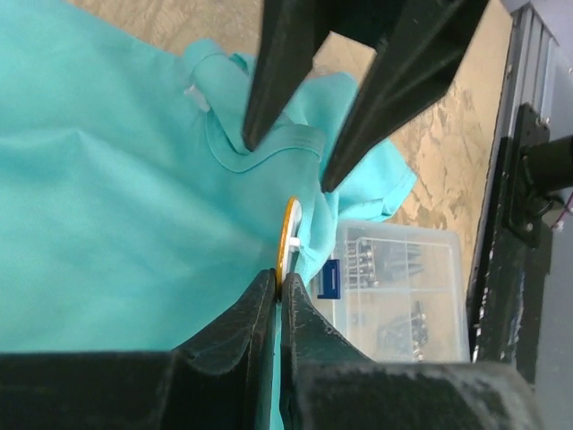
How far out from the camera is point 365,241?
0.283 meters

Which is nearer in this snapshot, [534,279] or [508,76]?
[534,279]

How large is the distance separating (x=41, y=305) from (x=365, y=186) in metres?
0.248

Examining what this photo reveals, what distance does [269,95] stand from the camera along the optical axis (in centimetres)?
15.7

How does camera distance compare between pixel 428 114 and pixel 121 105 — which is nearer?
pixel 121 105

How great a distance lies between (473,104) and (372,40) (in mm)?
344

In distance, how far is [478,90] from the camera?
0.481 metres

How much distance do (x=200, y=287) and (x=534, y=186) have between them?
446 mm

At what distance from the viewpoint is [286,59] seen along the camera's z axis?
0.154 meters

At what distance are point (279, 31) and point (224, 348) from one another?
11.7 cm

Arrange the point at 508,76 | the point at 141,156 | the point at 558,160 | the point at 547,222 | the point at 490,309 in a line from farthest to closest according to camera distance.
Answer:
the point at 508,76, the point at 547,222, the point at 558,160, the point at 490,309, the point at 141,156

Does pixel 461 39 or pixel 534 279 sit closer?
pixel 461 39

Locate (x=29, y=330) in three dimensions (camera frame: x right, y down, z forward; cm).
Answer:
(-12.7, 5.7, 19.4)

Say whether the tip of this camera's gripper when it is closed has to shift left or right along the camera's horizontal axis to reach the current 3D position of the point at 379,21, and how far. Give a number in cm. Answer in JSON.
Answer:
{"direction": "right", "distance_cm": 4.4}

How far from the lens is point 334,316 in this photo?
0.258 metres

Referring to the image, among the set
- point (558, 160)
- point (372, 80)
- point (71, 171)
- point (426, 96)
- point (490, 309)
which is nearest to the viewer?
point (372, 80)

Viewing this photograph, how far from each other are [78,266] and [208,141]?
0.106 meters

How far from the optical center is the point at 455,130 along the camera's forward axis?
437mm

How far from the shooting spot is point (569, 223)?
55.0cm

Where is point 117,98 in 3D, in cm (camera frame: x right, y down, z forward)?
(-10.2, -7.0, 23.6)

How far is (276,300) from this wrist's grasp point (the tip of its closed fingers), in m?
0.027

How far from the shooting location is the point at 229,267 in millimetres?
241

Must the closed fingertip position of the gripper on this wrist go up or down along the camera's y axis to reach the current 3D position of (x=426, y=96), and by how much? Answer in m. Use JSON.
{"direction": "up", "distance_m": 0.077}

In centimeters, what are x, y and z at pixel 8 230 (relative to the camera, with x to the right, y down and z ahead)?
(-13.9, 0.8, 19.6)

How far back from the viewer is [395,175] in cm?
35.6

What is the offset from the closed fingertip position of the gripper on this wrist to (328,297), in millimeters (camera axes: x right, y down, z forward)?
(30, 30, 108)

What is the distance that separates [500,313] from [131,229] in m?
0.394
